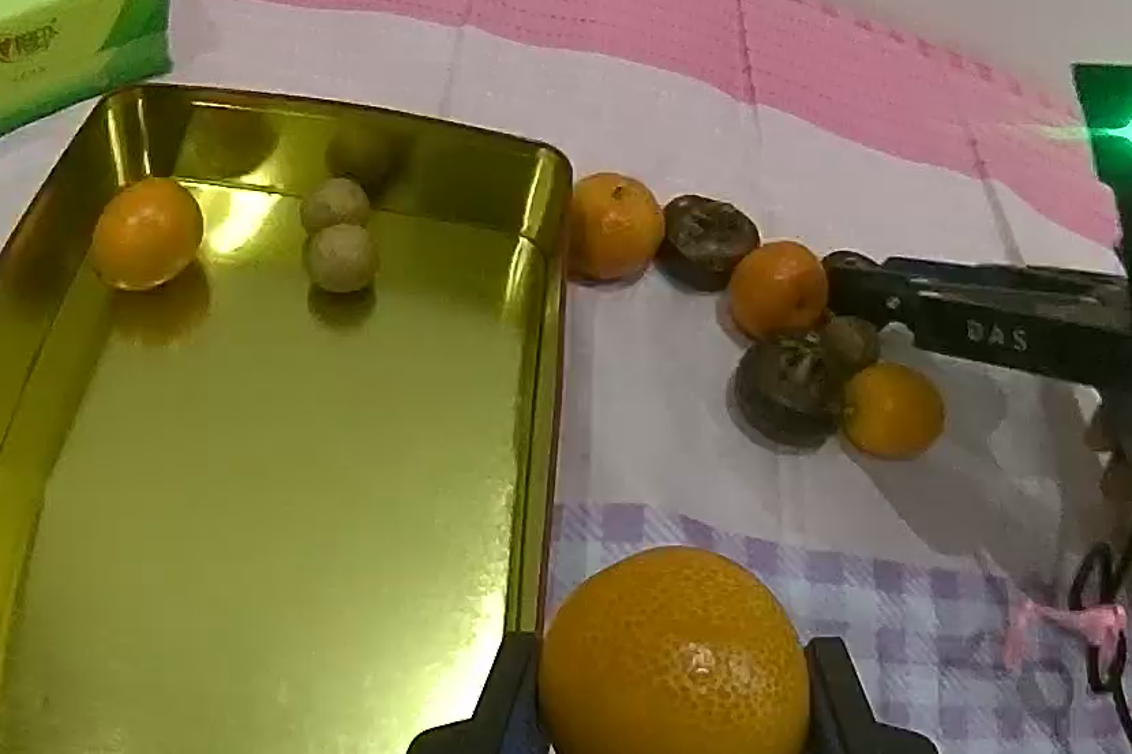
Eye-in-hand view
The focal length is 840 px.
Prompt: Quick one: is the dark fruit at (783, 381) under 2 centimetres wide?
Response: no

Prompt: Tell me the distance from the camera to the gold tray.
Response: The depth is 21.9 centimetres.

